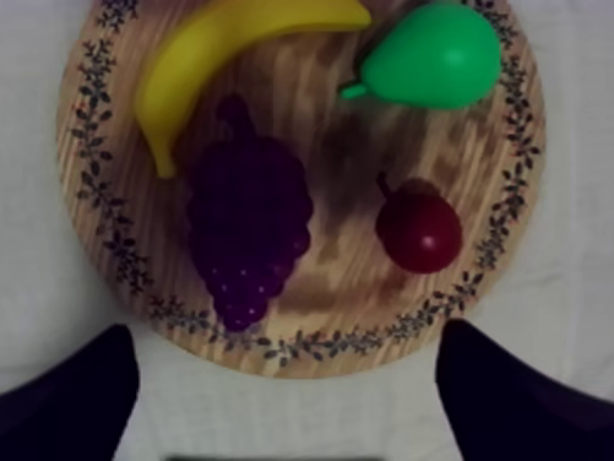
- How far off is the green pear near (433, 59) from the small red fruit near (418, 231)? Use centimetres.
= 9.2
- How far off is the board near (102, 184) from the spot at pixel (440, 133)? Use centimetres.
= 20.3
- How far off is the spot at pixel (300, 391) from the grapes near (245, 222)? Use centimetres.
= 14.1
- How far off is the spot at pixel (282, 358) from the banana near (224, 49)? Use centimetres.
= 18.5
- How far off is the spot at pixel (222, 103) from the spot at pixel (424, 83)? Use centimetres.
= 10.4
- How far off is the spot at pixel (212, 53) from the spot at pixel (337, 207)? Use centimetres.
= 11.5
